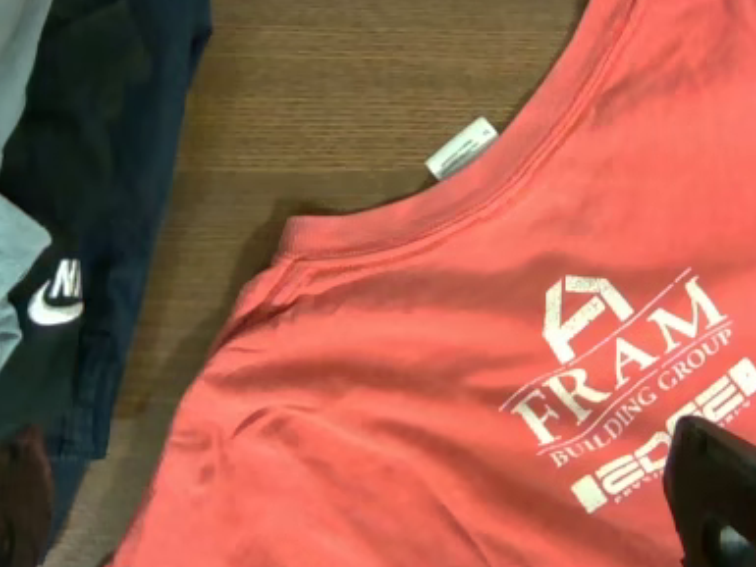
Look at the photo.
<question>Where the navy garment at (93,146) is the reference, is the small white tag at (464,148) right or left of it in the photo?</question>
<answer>Right.</answer>
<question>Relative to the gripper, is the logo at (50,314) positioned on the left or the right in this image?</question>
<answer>Left.</answer>
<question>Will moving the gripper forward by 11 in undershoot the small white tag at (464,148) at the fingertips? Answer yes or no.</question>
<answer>No.</answer>
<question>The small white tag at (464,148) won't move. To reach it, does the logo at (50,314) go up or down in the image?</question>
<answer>Up.</answer>
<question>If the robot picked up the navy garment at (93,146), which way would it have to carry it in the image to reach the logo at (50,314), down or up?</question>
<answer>Down.</answer>
